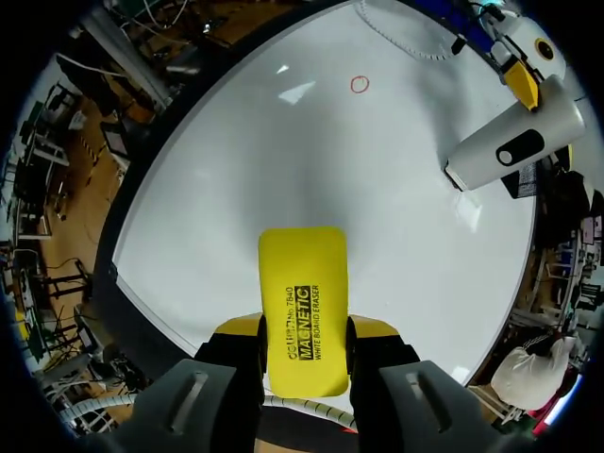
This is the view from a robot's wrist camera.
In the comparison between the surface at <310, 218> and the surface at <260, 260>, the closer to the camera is the surface at <260, 260>.
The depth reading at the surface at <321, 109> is 0.187 m.
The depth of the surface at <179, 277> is 0.175 m.
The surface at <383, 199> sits 0.186 m from the camera.
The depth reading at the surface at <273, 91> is 0.185 m.
